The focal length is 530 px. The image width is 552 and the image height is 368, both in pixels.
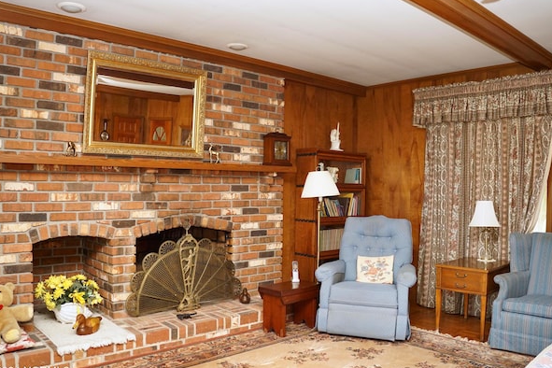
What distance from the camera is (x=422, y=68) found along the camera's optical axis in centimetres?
509

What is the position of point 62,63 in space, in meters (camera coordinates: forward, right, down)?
(3.81, -1.53, -0.86)

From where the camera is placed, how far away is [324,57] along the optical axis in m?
4.74

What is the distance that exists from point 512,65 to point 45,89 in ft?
13.0

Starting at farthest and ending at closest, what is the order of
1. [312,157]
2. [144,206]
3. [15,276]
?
1. [312,157]
2. [144,206]
3. [15,276]

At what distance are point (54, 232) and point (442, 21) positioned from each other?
313cm

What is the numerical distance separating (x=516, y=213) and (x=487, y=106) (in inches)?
40.7

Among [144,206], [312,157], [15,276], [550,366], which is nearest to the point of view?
[550,366]

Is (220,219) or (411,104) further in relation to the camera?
(411,104)

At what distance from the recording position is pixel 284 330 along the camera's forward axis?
13.9 ft

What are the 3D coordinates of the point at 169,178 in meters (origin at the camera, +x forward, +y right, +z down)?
(4.41, -0.89, -0.04)

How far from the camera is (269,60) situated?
4875 mm

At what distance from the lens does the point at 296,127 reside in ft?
17.9

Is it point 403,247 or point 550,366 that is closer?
point 550,366

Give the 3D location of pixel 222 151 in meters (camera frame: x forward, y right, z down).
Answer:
(4.77, -0.48, -0.29)

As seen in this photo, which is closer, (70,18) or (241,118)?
(70,18)

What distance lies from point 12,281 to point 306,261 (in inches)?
103

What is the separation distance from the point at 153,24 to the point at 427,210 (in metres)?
3.17

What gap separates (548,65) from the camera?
455cm

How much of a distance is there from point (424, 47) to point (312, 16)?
47.5 inches

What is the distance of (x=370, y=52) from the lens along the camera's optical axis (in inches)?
179

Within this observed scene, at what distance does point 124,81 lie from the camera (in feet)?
13.4

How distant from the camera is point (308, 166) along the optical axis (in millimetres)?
5228
